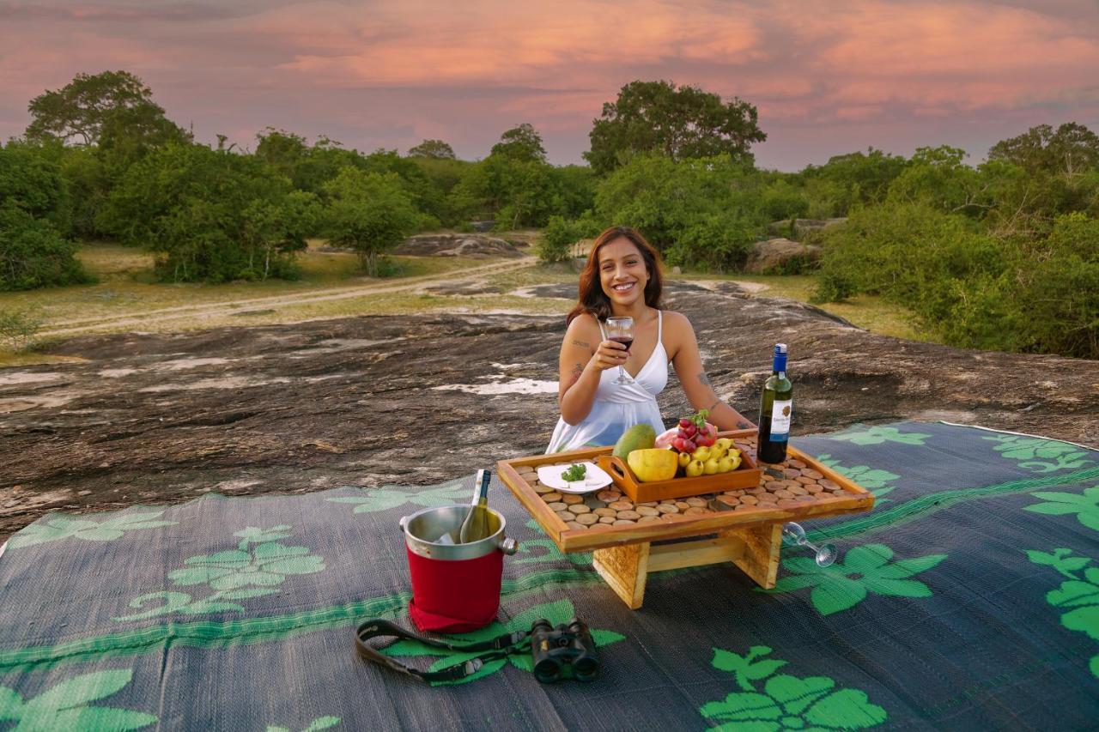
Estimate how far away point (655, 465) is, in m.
2.660
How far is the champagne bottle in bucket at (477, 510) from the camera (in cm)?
274.4
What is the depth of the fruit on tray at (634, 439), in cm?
285.2
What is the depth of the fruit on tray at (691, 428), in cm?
275.4
